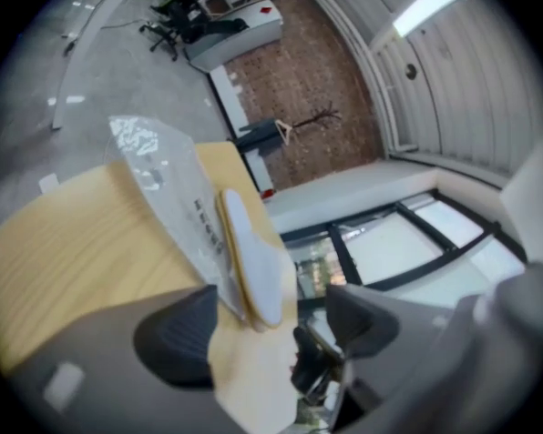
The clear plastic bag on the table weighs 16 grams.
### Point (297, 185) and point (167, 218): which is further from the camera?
Out of point (297, 185) and point (167, 218), the one further from the camera is point (297, 185).

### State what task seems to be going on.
The gripper seems to be handling a flat, white, sole-shaped item and a clear plastic bag, perhaps to pack or unpack it.

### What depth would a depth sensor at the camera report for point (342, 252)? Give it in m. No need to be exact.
The estimated depth of point (342, 252) from the camera is 1.2 meters.

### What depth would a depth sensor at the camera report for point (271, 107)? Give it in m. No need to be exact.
The distance from the camera to point (271, 107) comes out to 2.1 meters.

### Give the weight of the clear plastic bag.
The clear plastic bag weighs 16 grams.

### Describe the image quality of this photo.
The photo is a somewhat soft fisheye view with dark corners and strong curved distortion.

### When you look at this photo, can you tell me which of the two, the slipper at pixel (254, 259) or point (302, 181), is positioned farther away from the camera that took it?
In terms of distance to the camera, between the slipper at pixel (254, 259) and point (302, 181) the larger belongs to point (302, 181).

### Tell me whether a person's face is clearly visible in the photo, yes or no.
No, no person's face is clearly visible.

